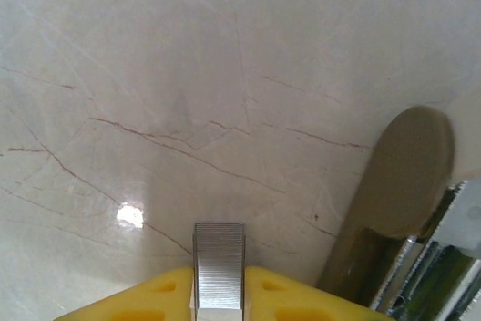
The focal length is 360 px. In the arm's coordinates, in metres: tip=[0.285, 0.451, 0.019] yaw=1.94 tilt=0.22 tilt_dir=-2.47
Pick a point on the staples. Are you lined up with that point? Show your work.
Staples: at (219, 262)
Going straight down, the gripper lands at: (218, 284)
Error right in the image ≈ 0.001 m
Error up in the image ≈ 0.007 m
Image right, in the arm's axes = (cos(yaw), sin(yaw)) = (cos(1.94), sin(1.94)) = (-0.361, 0.933)
Image up, in the arm's axes = (-sin(yaw), cos(yaw)) = (-0.933, -0.361)
Move = error right × image right + error up × image up = 0.001 × (-0.361, 0.933) + 0.007 × (-0.933, -0.361) = (-0.007, -0.002) m
Goal = tip + move = (0.285, 0.451) + (-0.007, -0.002) = (0.278, 0.449) m
Length of the move = √((-0.007)² + (-0.002)²) = 0.007 m
Lined up (within 0.02 m)? 0.007 < 0.02, so yes
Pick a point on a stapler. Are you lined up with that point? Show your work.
Stapler: at (405, 178)
Going straight down, the gripper lands at: (218, 284)
Error right in the image ≈ 0.037 m
Error up in the image ≈ 0.035 m
Image right, in the arm's axes = (cos(yaw), sin(yaw)) = (cos(1.94), sin(1.94)) = (-0.361, 0.933)
Image up, in the arm's axes = (-sin(yaw), cos(yaw)) = (-0.933, -0.361)
Move = error right × image right + error up × image up = 0.037 × (-0.361, 0.933) + 0.035 × (-0.933, -0.361) = (-0.046, 0.022) m
Goal = tip + move = (0.285, 0.451) + (-0.046, 0.022) = (0.239, 0.473) m
Length of the move = √((-0.046)² + 0.022²) = 0.051 m
Lined up (within 0.02 m)? 0.051 ≥ 0.02, so no
